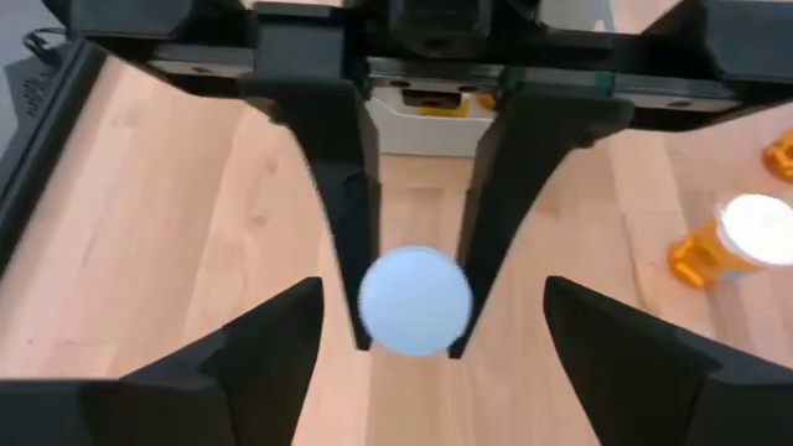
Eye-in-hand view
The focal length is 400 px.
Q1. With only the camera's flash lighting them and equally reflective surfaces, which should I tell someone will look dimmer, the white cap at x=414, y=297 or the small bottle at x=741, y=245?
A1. the small bottle

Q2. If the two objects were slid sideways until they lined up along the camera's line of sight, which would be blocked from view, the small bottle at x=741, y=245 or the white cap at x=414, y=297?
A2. the small bottle

